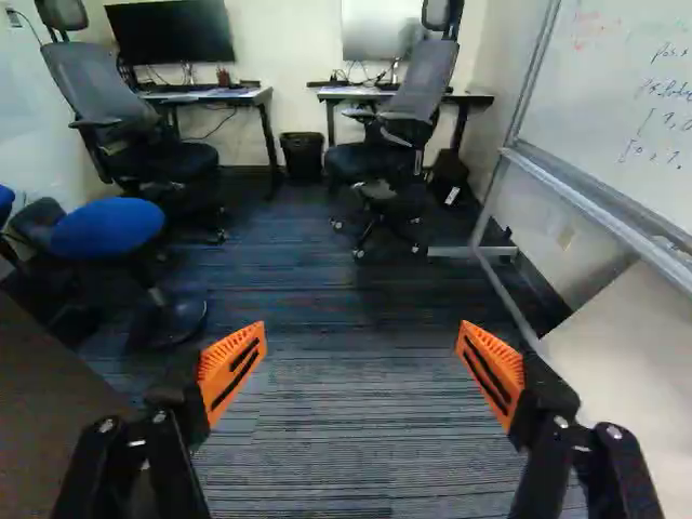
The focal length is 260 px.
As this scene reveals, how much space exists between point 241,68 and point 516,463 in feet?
9.756

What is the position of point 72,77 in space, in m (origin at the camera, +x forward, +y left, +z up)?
(1.192, 1.389, 0.951)

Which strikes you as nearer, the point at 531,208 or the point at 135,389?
the point at 135,389

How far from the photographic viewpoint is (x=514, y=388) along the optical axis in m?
0.118

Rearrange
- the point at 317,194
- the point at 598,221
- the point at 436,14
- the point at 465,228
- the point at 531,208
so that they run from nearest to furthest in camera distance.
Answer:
the point at 598,221
the point at 436,14
the point at 531,208
the point at 465,228
the point at 317,194

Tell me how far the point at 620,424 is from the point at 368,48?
2.528m

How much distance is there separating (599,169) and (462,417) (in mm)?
912

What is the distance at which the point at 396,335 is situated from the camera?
46.89 inches

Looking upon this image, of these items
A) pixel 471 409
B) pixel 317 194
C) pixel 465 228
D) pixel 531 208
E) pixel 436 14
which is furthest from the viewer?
pixel 317 194

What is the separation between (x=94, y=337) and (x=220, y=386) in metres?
1.491

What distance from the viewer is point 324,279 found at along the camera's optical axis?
57.84 inches

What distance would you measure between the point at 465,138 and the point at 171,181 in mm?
2261

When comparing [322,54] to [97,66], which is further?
[322,54]

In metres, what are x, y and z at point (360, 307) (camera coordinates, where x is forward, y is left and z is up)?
(1.318, -0.026, -0.191)

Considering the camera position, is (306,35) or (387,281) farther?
(306,35)

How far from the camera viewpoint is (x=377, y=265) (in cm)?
156.4

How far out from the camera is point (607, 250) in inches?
39.00

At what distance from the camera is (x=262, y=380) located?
1.028 m

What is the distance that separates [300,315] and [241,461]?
0.609 meters

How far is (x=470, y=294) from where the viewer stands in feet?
4.547

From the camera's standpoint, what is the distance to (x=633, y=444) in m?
0.092

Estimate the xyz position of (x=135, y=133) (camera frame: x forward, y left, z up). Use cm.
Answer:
(147.2, 128.2, 80.0)

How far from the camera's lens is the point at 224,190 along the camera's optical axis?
2.306 metres
